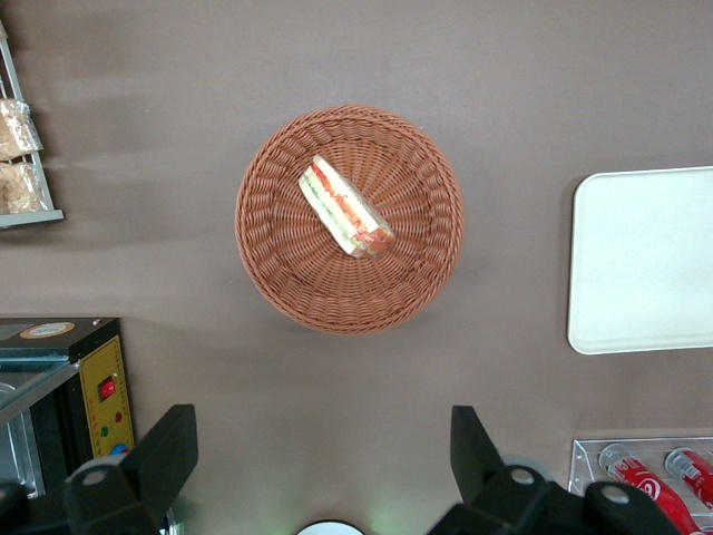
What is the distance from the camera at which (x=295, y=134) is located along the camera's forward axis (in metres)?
0.534

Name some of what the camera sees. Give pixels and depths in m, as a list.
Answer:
- basket [348,292]: 0.617 m

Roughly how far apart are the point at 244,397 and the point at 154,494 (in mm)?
580

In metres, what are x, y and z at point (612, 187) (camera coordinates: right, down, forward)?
(0.351, -0.119, 0.597)

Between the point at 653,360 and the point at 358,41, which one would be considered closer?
the point at 358,41

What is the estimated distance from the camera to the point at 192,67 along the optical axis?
1.848 feet

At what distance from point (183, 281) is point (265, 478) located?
13.67 inches

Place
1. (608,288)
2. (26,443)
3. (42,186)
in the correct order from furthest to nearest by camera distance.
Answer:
(608,288) → (42,186) → (26,443)

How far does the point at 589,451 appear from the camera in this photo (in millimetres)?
690

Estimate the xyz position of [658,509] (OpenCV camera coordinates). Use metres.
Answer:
(0.064, 0.051, 0.092)

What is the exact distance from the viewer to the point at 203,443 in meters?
0.687

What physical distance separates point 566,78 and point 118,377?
747 millimetres

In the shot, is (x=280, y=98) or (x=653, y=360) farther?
(x=653, y=360)

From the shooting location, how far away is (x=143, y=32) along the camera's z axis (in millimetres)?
554

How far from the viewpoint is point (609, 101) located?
1.883ft

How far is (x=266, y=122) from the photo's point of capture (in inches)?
22.78

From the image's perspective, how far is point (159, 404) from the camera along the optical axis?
671 millimetres

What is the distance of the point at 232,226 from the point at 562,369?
1.762 ft
